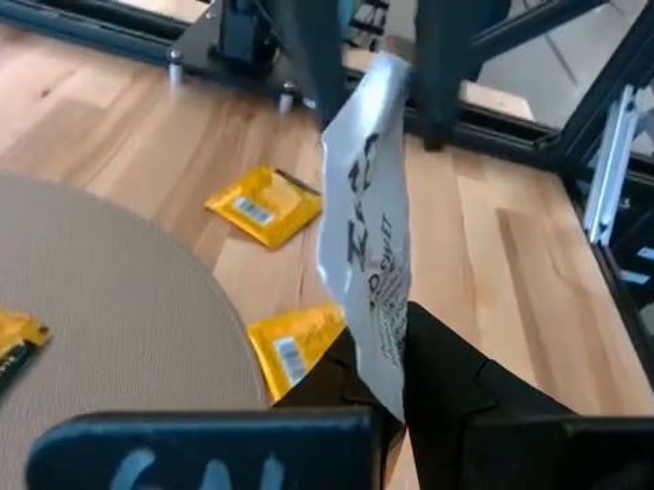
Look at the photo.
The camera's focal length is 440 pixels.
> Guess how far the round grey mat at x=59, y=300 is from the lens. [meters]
Looks like 0.26 m.
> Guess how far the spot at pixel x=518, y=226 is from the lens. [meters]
Looks like 0.40 m.
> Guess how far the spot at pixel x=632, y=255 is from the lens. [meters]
Looks like 0.56 m.
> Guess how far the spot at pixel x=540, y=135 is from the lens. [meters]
Looks like 0.51 m.
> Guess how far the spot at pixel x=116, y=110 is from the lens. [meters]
Looks like 0.39 m.
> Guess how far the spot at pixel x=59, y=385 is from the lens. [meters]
Looks like 0.23 m.
